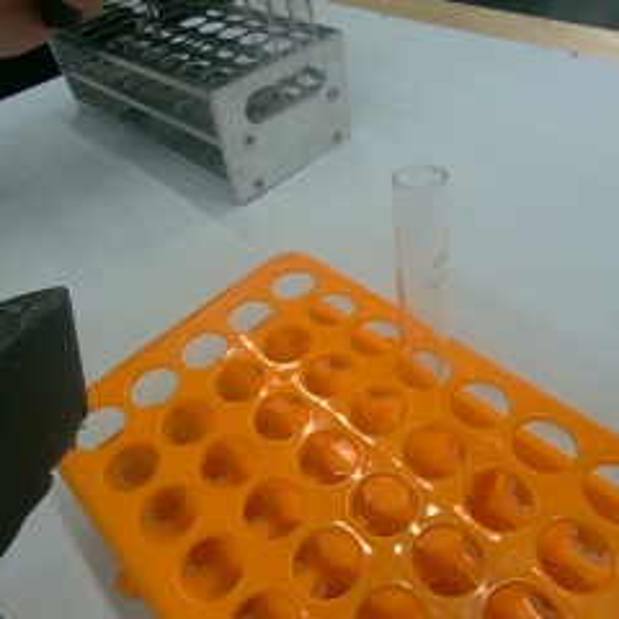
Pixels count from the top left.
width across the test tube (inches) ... 0.5
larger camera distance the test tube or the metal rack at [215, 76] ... metal rack
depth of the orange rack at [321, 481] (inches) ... 6.7
